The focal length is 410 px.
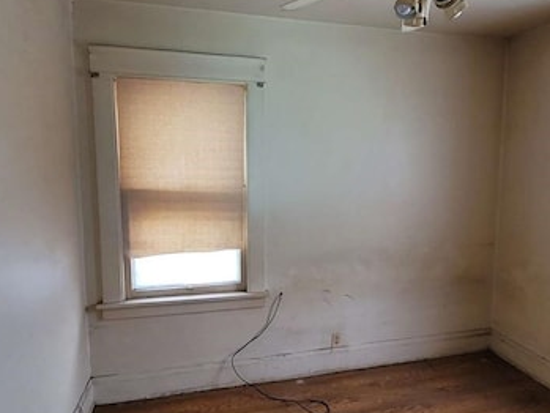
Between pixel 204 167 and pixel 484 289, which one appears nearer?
pixel 204 167

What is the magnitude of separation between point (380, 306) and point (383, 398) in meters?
0.59

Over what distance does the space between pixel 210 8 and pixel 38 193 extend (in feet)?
4.41

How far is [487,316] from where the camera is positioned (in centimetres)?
297

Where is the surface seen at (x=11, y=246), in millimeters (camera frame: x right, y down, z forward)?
(-897, 138, 1503)

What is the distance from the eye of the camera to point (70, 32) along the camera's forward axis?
2226 mm

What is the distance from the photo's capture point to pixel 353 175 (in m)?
2.65

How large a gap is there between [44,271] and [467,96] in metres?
2.67

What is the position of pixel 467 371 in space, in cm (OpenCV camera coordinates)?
(132, 113, 271)

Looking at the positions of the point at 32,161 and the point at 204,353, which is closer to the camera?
the point at 32,161

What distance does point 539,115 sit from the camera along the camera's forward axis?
247cm

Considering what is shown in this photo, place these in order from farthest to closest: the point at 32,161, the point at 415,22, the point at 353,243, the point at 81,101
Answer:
the point at 353,243, the point at 81,101, the point at 32,161, the point at 415,22

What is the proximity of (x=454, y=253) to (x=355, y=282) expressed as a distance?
779 mm

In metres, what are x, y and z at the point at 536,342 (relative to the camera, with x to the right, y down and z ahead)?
(1.73, 0.90, 2.57)

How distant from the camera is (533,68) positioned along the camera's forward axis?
251 centimetres

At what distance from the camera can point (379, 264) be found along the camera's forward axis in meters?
2.76

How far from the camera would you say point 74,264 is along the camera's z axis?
2.24 metres

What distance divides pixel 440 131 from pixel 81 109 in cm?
221

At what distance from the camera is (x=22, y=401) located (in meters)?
1.57

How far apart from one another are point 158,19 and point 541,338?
3032 millimetres

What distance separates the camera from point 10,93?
4.94 ft

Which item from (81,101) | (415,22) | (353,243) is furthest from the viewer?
(353,243)

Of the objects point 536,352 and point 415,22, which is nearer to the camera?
point 415,22
